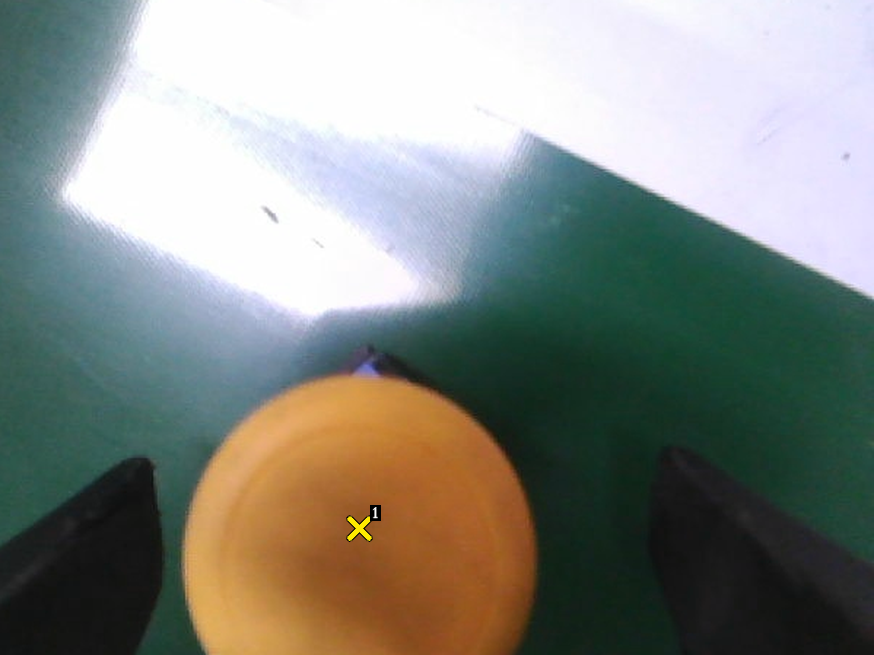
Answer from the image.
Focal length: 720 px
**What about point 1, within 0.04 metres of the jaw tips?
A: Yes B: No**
A

